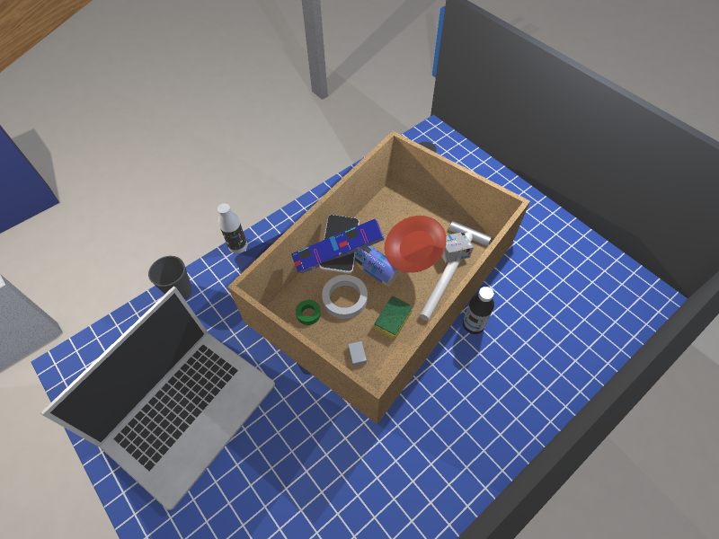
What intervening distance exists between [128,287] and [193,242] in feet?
1.158

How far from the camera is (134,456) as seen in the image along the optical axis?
1.019 m

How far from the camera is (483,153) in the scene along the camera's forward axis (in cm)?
149.0

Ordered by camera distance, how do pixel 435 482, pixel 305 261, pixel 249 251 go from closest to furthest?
pixel 435 482, pixel 305 261, pixel 249 251

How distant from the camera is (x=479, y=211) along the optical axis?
4.224ft

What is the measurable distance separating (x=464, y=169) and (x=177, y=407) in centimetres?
86.6

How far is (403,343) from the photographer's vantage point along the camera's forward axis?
1.157 metres

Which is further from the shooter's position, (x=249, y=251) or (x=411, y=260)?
(x=249, y=251)

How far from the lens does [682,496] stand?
174.1 centimetres

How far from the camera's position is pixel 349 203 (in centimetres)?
129.0

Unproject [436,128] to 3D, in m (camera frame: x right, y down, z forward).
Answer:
(0.241, -0.444, 1.552)

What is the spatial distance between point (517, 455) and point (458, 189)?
64.9 centimetres

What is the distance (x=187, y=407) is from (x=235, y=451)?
0.144 meters

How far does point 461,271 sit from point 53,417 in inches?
36.60

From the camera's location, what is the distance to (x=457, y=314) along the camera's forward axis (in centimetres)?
116.9

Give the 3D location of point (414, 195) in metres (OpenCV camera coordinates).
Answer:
(0.156, -0.210, 1.400)

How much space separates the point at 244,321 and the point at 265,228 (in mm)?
286

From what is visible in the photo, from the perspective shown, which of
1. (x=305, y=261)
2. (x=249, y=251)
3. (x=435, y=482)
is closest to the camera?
(x=435, y=482)

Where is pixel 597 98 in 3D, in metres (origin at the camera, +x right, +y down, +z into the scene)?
(0.530, -0.382, 1.104)

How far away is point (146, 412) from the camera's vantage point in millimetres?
1067

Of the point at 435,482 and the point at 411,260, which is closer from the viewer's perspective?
the point at 435,482

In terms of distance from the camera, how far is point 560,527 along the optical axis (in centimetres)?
169.3
